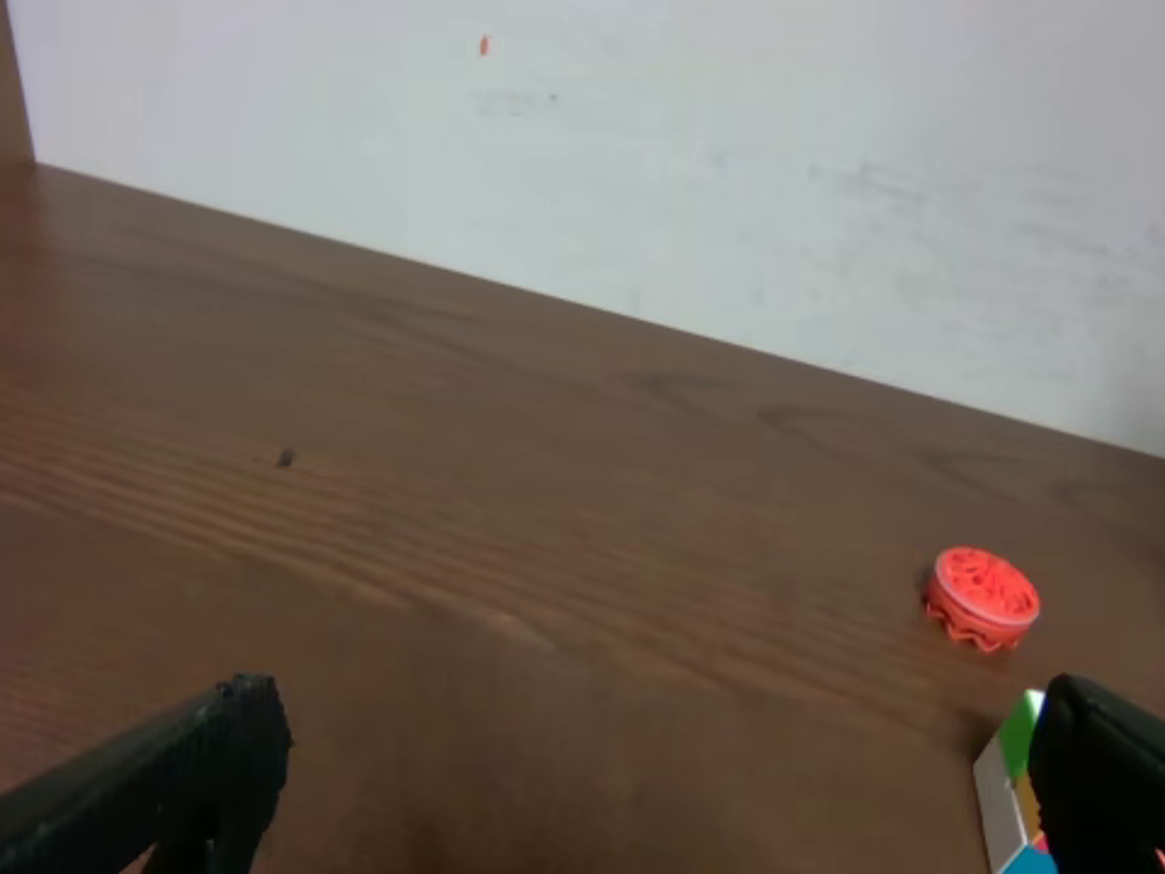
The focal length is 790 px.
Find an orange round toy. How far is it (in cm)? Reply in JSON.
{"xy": [984, 598], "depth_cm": 37.7}
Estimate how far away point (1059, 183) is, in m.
0.524
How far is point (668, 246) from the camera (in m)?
0.581
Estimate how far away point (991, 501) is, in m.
0.501
